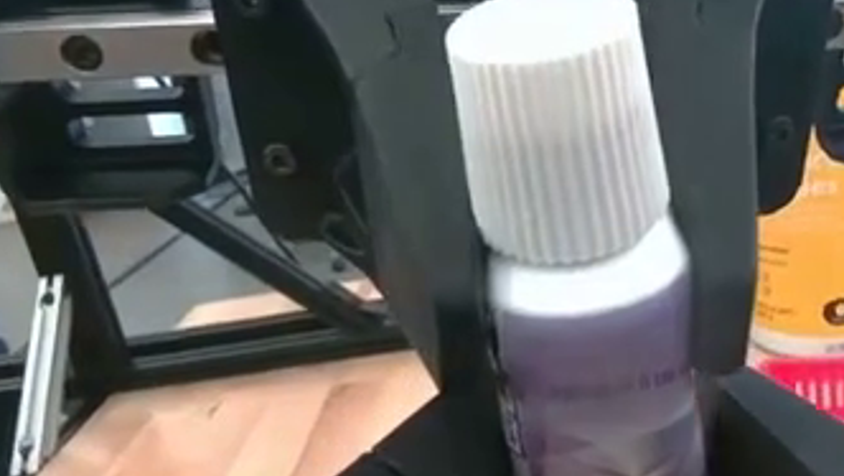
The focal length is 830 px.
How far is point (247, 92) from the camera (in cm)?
12.5
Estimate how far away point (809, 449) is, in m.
0.077
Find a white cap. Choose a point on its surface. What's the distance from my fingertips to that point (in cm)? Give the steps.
Where the fingertips would meet: pixel (625, 383), depth ≈ 10.9 cm
White cap: pixel (547, 59), depth ≈ 6.5 cm
Forward = object depth - fingertip depth = 6.5 - 10.9 = -4.4 cm
Right of the fingertips ≈ -1.0 cm
Down from the fingertips ≈ -3.3 cm
Distance = √(forward² + right² + down²) = √((-4.4)² + (-1.0)² + (-3.3)²) = 5.6 cm
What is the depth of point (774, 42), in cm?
12.9
